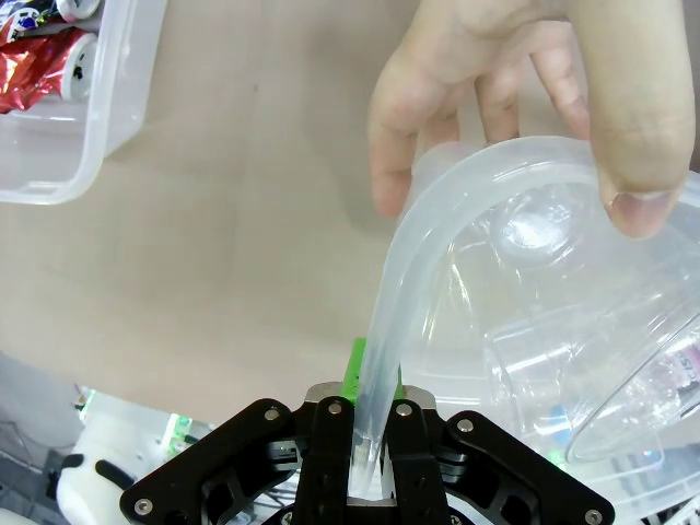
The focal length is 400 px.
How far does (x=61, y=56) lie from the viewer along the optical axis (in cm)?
18.4

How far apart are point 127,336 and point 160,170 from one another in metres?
0.171

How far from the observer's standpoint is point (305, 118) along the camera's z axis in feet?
0.837

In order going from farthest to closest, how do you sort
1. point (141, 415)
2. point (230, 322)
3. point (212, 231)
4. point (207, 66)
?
point (141, 415), point (230, 322), point (212, 231), point (207, 66)

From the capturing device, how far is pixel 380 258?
304 millimetres

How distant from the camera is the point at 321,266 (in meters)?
0.306

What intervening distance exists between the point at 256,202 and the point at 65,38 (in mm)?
194

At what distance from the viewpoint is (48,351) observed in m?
0.350

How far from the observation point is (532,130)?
25.8cm

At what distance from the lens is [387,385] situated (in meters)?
0.114

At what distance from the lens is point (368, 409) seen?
116mm

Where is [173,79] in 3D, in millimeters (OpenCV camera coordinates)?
(-124, -133, 238)

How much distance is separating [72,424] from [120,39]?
7.239 ft

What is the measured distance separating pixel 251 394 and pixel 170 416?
0.251 metres

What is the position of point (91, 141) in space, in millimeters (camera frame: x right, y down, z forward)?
(-128, -63, 160)

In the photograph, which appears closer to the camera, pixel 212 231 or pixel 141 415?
pixel 212 231

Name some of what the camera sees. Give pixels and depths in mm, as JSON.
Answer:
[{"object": "crushed red can", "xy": [33, 82], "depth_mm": 188}]

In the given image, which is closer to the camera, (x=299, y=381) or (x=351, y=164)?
(x=351, y=164)
